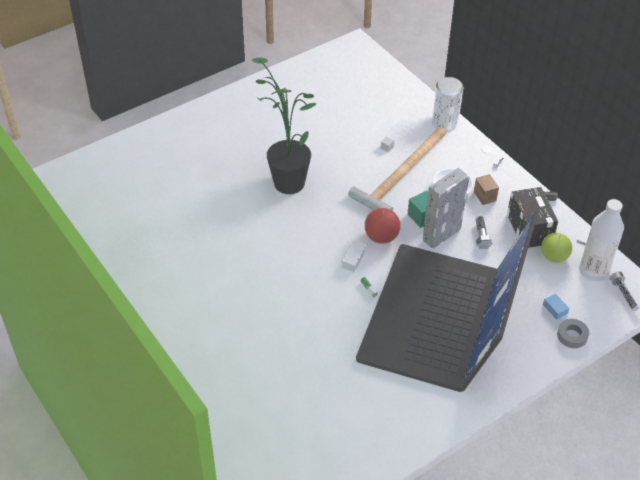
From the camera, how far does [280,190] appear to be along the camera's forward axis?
2442 millimetres

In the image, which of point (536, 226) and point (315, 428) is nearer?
point (315, 428)

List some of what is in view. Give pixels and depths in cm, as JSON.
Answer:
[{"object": "box", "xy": [354, 256], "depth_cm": 229.1}]

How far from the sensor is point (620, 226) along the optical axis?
7.130ft

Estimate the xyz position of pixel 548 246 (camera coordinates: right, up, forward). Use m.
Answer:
(0.497, -0.014, 2.280)

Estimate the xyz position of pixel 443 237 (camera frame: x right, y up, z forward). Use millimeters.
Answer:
(276, 6, 2339)

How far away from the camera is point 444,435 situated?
6.635ft

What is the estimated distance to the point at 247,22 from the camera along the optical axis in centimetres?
401.4

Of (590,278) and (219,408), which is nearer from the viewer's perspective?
(219,408)

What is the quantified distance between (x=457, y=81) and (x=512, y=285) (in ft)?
2.313

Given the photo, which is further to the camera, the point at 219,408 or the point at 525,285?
the point at 525,285

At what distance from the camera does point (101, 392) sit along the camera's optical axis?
1.909 meters

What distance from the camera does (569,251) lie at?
228.0 centimetres

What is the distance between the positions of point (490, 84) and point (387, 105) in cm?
54.9

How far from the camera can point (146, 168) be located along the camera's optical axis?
249.9cm

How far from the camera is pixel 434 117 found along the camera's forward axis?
258.4 cm

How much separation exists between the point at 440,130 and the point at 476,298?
51.4cm

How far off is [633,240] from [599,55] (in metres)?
0.528
